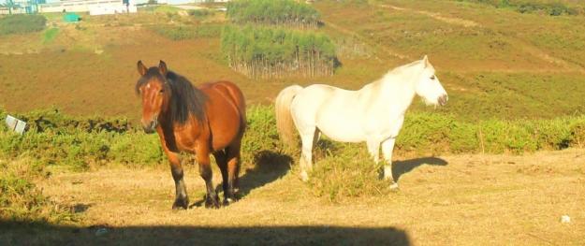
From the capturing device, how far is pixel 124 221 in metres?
7.90

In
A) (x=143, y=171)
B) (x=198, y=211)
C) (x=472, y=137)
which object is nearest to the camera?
(x=198, y=211)

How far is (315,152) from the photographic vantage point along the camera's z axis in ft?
41.6

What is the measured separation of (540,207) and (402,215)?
1.63 meters

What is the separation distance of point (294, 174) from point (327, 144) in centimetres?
270

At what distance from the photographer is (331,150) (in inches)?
520

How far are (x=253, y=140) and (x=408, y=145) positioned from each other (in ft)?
12.6

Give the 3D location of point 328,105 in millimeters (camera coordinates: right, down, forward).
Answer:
(529, -264, 9930)

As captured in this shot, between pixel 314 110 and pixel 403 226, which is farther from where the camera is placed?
pixel 314 110

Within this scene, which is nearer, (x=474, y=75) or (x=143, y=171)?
(x=143, y=171)

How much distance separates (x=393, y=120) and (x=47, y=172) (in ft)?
19.4

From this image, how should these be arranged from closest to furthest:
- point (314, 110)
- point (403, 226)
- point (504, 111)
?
point (403, 226)
point (314, 110)
point (504, 111)

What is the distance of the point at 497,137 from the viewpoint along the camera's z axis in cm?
1487

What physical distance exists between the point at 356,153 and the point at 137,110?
48.8 meters

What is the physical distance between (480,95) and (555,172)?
52.8 m

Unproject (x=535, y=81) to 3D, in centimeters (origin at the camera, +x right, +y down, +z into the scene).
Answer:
(2560, -433, 7025)

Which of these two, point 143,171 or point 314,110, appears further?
point 143,171

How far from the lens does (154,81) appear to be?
24.7 ft

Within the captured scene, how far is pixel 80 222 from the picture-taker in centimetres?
778

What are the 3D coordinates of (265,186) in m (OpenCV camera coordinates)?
(-0.43, 1.02, 10.67)

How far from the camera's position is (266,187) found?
10.6m

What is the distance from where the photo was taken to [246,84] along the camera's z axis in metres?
73.6

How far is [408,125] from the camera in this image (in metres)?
15.1
